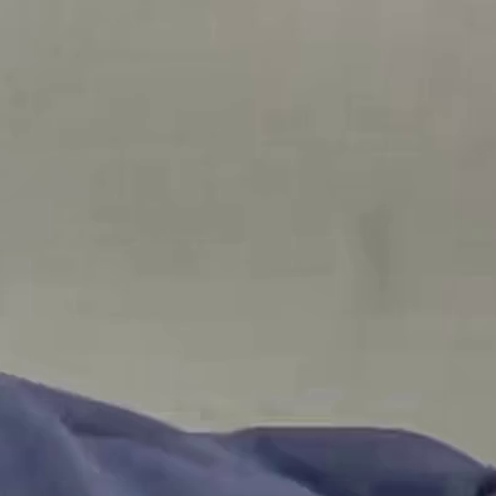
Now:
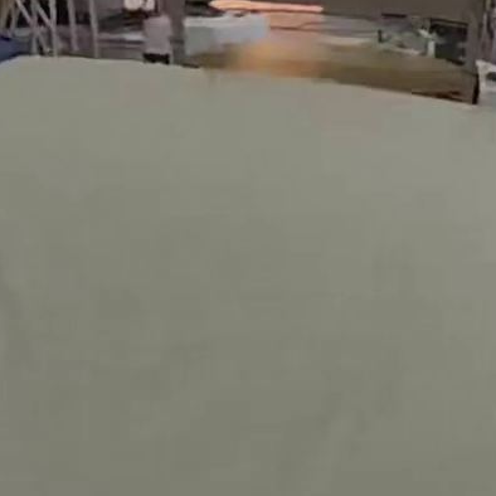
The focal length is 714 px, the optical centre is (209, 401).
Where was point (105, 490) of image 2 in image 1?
out of view
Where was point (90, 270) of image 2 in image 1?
out of view
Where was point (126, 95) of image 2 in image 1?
out of view
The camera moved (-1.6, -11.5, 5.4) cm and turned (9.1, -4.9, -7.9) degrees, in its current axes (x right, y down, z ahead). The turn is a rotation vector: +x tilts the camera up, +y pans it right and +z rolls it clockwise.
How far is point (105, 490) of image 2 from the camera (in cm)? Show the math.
Match in image 1: out of view, so can't triangulate
Estimated depth ≈ 26.4 cm
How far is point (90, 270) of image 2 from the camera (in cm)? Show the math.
Match in image 1: out of view, so can't triangulate
Estimated depth ≈ 41.1 cm
